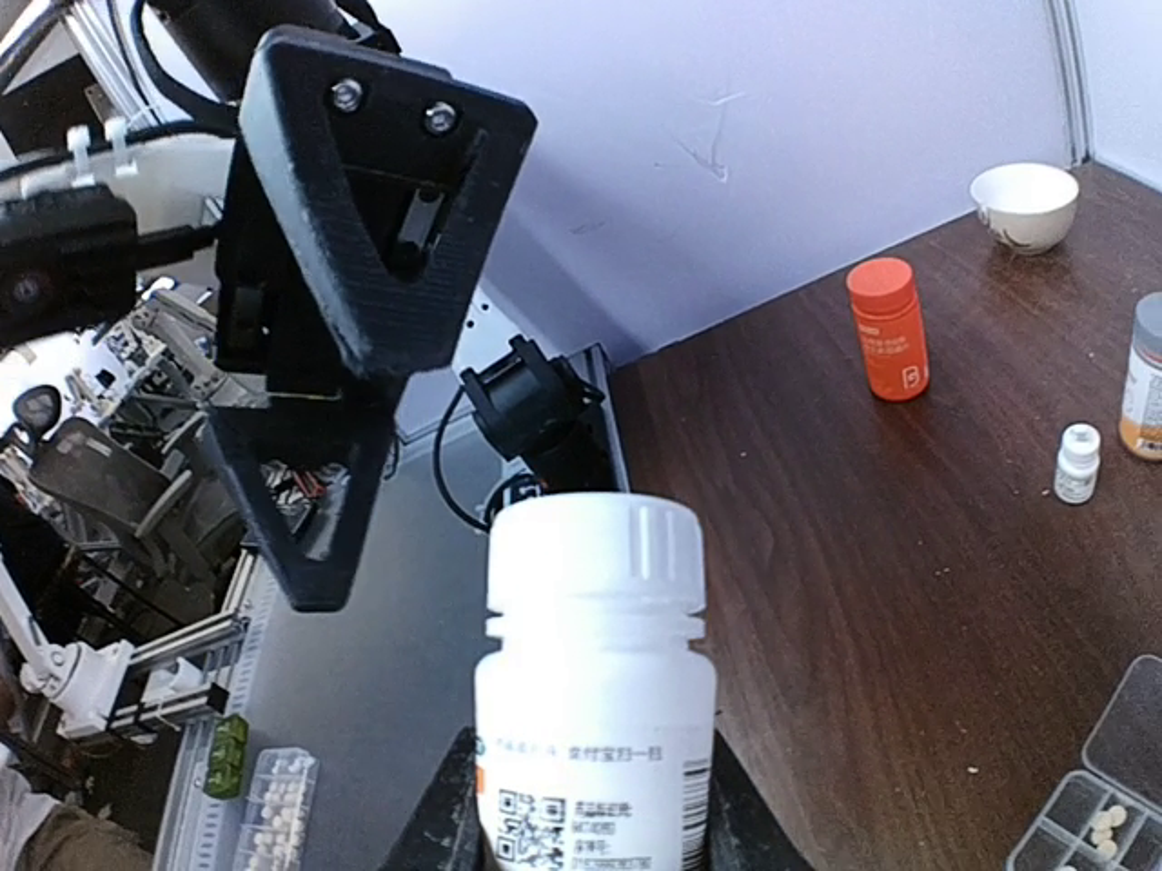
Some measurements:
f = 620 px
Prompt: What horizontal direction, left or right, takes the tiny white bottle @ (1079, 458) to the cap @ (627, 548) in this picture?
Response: Left.

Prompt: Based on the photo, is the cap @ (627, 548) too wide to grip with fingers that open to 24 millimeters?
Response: No.

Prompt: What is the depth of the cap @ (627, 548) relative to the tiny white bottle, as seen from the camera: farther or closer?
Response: Closer.

